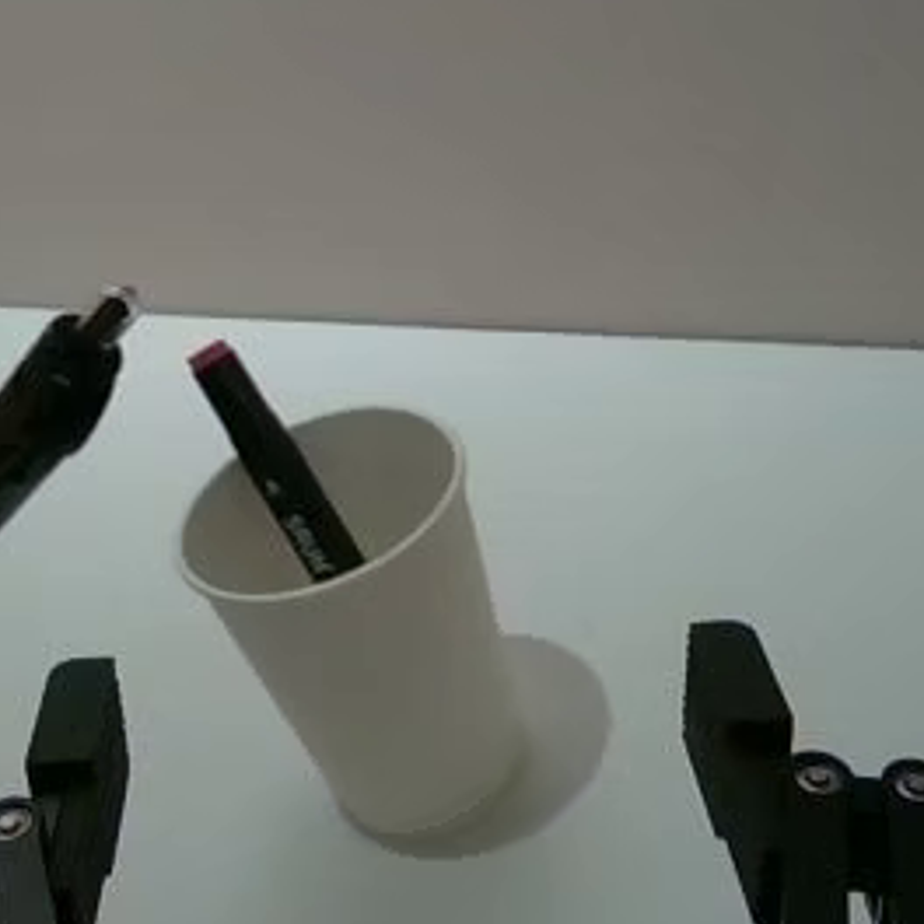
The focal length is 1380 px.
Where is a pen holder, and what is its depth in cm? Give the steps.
Position in the image: (372, 659)
Edge pixels: (271, 691), (477, 551)
Apparent span = √((477 − 271)² + (691 − 551)²) = 249 px
Real span ≈ 7.0 cm
Depth = focal length × real span / apparent span = 1380 × 7.0 / 249 = 38.8 cm
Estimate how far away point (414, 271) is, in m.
0.685
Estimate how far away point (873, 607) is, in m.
0.451
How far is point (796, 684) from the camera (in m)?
0.435
